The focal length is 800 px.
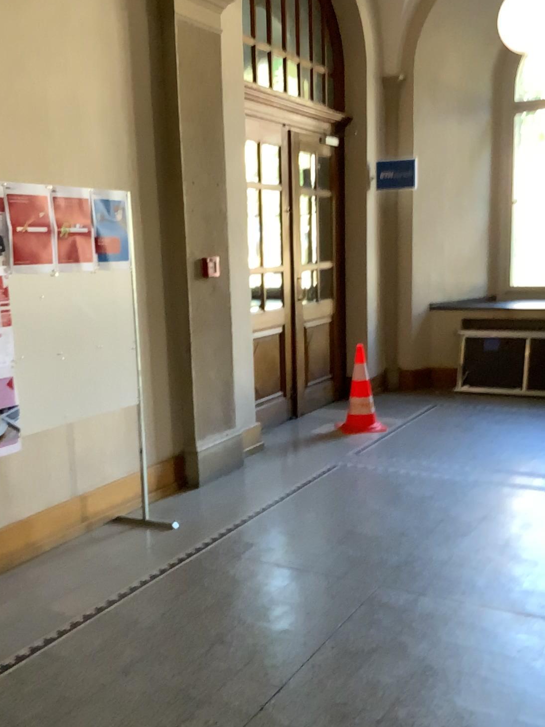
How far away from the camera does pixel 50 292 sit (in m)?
3.98

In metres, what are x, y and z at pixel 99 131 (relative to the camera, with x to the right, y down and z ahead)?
(-1.01, -1.34, 4.66)

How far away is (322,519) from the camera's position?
4.70 meters

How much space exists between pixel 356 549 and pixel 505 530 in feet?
2.93

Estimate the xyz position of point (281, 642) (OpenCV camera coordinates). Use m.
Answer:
(0.04, 1.15, 3.26)

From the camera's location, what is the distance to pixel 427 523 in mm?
4609

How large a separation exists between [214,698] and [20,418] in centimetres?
168

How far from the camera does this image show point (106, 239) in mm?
4364

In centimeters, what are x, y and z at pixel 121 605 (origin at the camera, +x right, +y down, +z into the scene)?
(-70, 111, 364)

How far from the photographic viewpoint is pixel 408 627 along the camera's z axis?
3358mm

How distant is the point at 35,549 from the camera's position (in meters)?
4.29

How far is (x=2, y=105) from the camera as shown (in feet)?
13.1

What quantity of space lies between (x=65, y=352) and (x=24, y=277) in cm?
47

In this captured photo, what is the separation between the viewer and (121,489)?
16.2ft

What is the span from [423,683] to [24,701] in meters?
1.46

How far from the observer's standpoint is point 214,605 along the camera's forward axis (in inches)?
143
